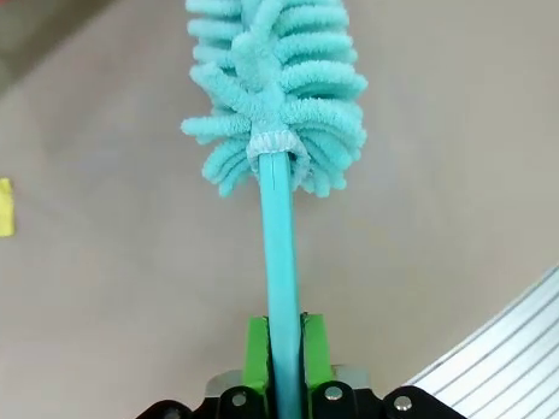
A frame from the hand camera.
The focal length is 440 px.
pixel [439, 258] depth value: 333 millimeters
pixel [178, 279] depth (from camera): 336 millimeters
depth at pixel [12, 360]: 337 millimeters
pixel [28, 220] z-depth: 338 millimeters
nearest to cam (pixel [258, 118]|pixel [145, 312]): pixel [258, 118]
